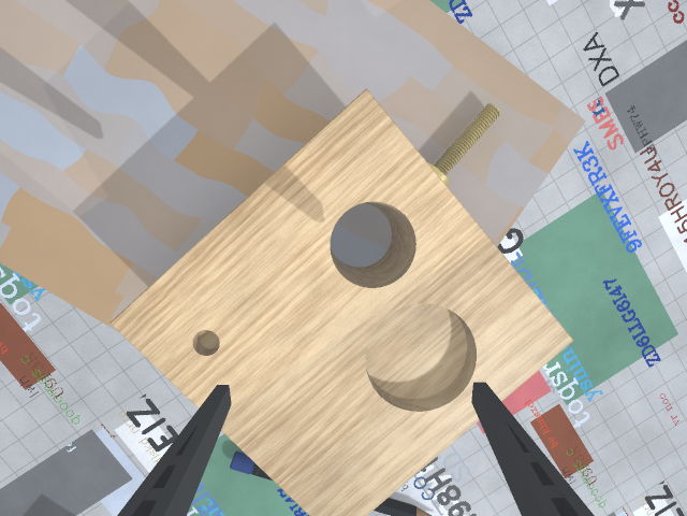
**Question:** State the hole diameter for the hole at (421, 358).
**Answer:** about 5cm

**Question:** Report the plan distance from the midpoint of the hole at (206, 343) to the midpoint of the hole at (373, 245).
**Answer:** about 9cm

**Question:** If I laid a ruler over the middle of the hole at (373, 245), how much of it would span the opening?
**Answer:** about 4cm

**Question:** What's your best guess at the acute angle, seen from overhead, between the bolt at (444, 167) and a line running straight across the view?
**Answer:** about 48 deg

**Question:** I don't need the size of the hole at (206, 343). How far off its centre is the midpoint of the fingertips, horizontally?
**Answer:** about 6cm

